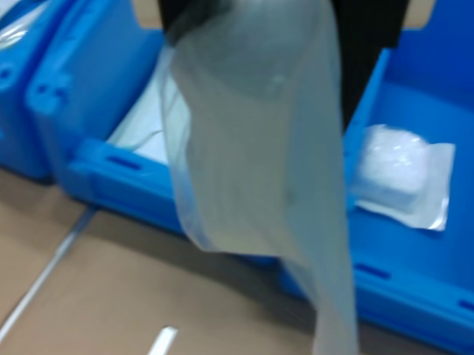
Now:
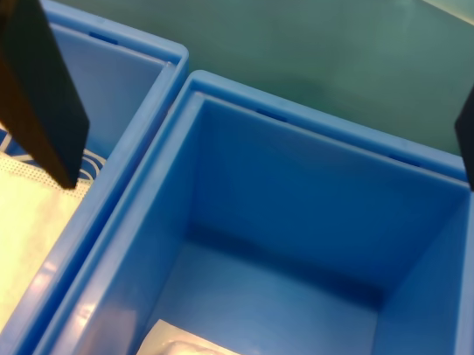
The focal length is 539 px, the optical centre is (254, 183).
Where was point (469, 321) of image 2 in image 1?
out of view
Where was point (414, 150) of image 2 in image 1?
out of view
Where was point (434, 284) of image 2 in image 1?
out of view
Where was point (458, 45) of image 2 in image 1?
out of view
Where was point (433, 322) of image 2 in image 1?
out of view
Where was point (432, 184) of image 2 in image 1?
out of view
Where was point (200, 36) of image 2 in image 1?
out of view
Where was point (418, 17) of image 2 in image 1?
out of view
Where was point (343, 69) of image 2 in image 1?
out of view
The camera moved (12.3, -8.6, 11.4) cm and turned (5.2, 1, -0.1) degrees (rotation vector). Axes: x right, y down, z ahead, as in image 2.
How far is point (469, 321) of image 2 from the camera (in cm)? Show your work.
In image 1: out of view, so can't triangulate
Depth ~ 21.8 cm
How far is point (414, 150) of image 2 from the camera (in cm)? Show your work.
In image 1: out of view, so can't triangulate
Depth ~ 25.9 cm
